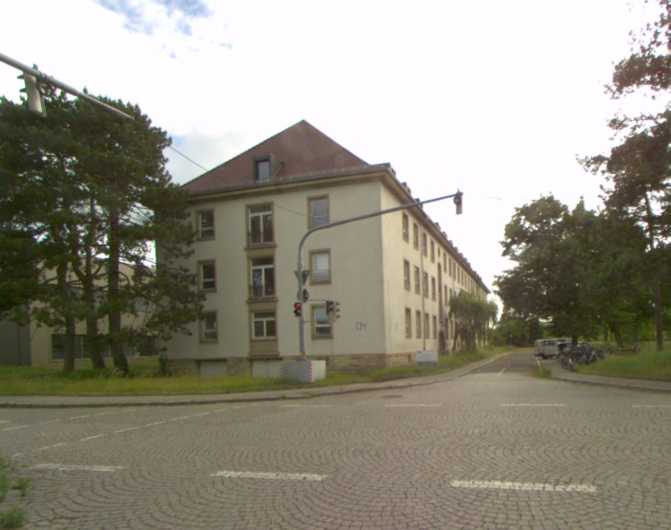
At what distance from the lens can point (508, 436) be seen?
23.1 feet

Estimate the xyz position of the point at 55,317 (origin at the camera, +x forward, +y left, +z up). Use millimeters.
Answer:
(25494, 13680, -2911)

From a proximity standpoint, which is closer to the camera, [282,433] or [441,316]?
[282,433]

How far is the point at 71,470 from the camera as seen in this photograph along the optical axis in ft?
22.8

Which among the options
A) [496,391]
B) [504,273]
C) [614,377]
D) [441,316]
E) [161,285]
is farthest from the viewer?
[441,316]

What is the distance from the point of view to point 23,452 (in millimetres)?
8589

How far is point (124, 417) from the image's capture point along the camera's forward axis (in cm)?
1254

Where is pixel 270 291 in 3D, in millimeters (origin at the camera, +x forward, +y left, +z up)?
(33753, 4348, -2018)

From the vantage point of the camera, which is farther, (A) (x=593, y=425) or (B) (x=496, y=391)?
(B) (x=496, y=391)

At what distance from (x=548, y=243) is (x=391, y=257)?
39.0 ft

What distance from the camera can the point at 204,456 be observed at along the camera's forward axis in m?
7.08

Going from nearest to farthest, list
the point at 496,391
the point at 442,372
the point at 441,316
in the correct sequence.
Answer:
the point at 496,391 < the point at 442,372 < the point at 441,316

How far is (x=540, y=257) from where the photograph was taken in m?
29.6

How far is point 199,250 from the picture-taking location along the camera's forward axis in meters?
33.3

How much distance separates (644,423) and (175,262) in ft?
104

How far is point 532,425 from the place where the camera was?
7827 mm

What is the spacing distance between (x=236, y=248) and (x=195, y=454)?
82.7 ft

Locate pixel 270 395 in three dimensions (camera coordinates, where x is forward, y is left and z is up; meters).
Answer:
(16.22, 2.28, -4.71)

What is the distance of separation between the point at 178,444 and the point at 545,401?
30.3ft

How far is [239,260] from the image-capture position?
31.7 meters

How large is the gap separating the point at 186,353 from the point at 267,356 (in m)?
6.30

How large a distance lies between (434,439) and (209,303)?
1065 inches

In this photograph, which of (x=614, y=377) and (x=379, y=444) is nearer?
(x=379, y=444)
